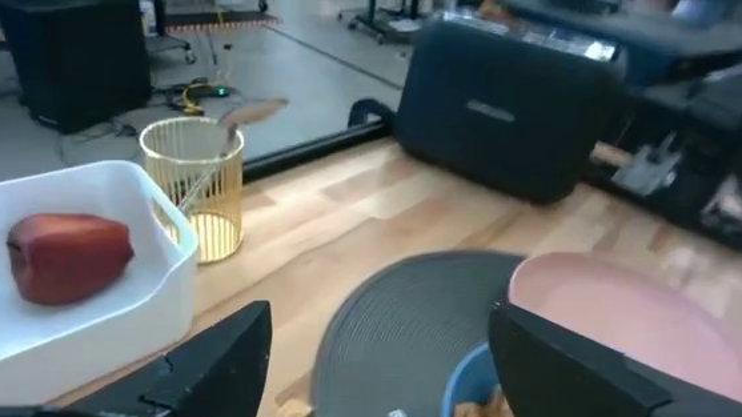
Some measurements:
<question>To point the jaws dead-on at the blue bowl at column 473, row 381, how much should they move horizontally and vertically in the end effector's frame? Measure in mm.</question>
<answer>Aligning the claw with the blue bowl at column 473, row 381 in the gripper frame takes 68 millimeters to the right and 110 millimeters down.</answer>
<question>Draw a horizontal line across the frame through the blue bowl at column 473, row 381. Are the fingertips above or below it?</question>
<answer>In the frame, the fingertips are above the blue bowl at column 473, row 381.</answer>
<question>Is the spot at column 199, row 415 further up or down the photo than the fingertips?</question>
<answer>In the photo, the spot at column 199, row 415 appears further down.</answer>
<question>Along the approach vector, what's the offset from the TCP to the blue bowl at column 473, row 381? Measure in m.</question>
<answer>0.118 meters forward.</answer>
